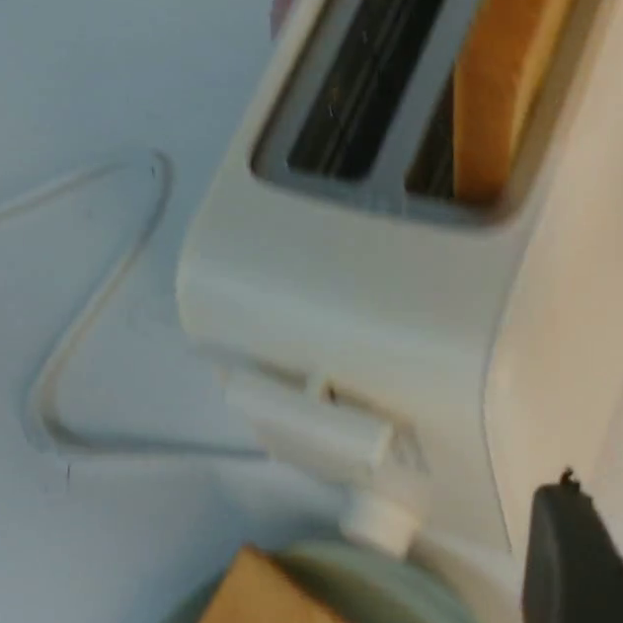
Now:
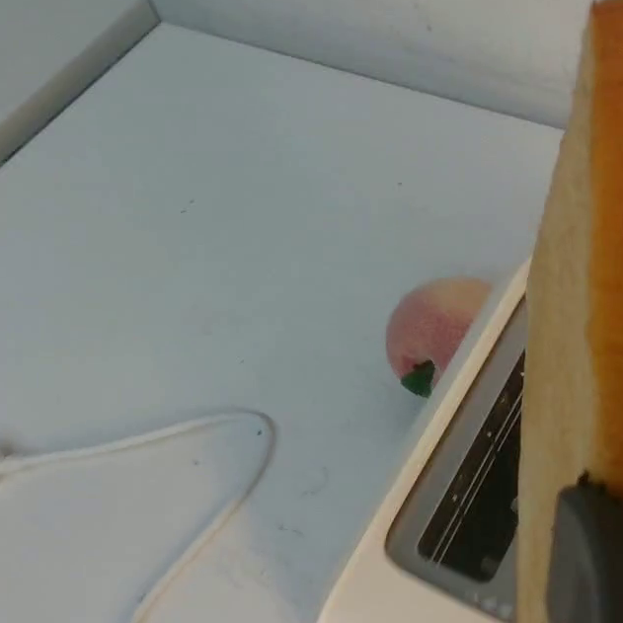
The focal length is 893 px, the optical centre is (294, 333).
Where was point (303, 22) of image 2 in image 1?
out of view
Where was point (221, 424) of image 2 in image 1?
[112, 174]
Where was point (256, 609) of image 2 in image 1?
[163, 343]
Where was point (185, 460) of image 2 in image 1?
[77, 215]
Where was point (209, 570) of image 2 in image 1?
[112, 315]
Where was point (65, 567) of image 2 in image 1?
out of view
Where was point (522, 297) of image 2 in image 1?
out of view
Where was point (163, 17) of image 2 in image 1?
out of view
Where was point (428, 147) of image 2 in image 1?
out of view
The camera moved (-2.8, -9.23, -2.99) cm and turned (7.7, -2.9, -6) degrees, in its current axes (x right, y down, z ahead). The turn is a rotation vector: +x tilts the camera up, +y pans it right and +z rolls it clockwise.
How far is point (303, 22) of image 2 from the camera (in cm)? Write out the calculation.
Match in image 1: out of view, so can't triangulate
Depth ≈ 80.4 cm
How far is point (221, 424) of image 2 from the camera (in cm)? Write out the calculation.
Match in image 1: (112, 174)
Lens distortion: small
Without the rotation = (112, 174) rotated by (-7.7, 2.9, 6) degrees = (172, 281)
Shift in y = 281 - 424 = -143 px
Pixels from centre = 281 - 333 = -52 px
Depth = (focal length × move down - pixels from centre × move ahead) / shift = (893 × (-9.23) - (-52) × (-2.99)) / (-143) = (-8242.39 - 155.48) / (-143) = -8397.87 / (-143) = 58.7 cm
